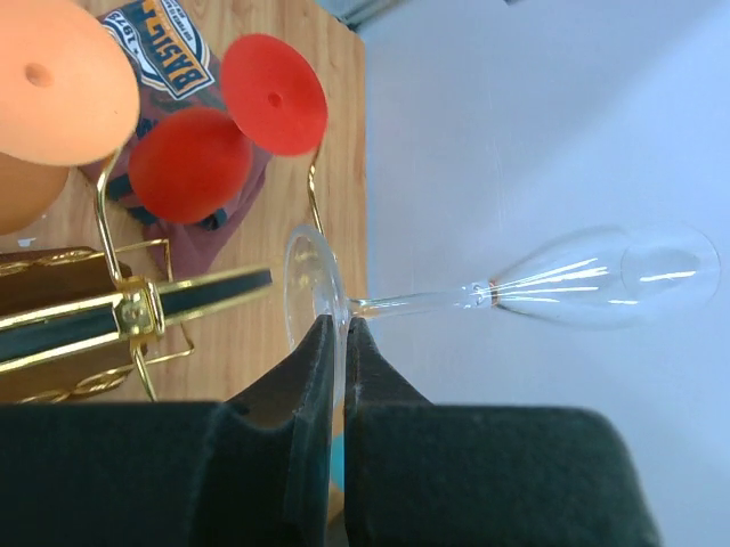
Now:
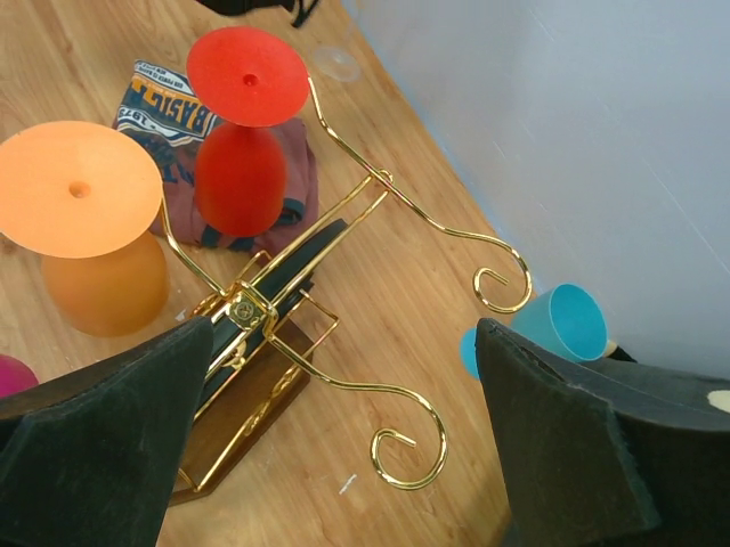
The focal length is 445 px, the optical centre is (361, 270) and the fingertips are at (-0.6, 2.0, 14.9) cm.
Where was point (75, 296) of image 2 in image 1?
out of view
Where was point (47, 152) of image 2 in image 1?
[31, 15]
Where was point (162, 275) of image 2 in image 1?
[46, 203]
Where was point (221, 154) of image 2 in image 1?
[195, 133]
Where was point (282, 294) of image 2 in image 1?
[177, 316]
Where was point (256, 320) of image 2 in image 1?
[137, 328]
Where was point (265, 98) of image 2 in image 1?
[277, 125]
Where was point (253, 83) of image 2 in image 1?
[275, 105]
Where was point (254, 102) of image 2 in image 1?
[266, 121]
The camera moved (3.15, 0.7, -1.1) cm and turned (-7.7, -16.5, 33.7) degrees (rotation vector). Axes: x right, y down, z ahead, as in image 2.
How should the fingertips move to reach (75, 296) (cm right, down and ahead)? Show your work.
Same point in image 1: out of view, so can't triangulate
Depth ≈ 27.9 cm
Right of the camera ≈ -18.1 cm
Down from the camera ≈ 1.7 cm
From the fingertips = (right, down, depth) − fingertips = (-18.1, 1.7, 27.9) − (-0.6, 2.0, 14.9) = (-17.5, -0.3, 13.0) cm
Between the fingers? no
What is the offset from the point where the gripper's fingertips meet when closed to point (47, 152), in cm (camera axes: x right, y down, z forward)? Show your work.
Same point in image 1: (31, 15)
Lens distortion: small
Without the rotation = (31, 15) rotated by (7.7, 16.5, -33.7) degrees = (98, 159)
Shift in x = 98 − 47 = 51 px
Pixels from centre = 98 − 361 = -263 px
Depth = (focal length × move right − pixels from centre × move ahead) ÷ shift = (445 × 3.15 − (-263) × (-1.1)) ÷ 51 = (1401.75 − 289.3) ÷ 51 = 1112.45 ÷ 51 = 21.8 cm
Right of the camera ≈ -15.6 cm
Down from the camera ≈ -5.9 cm
From the fingertips = (right, down, depth) − fingertips = (-15.6, -5.9, 21.8) − (-0.6, 2.0, 14.9) = (-15.0, -7.9, 6.9) cm
Between the fingers? no
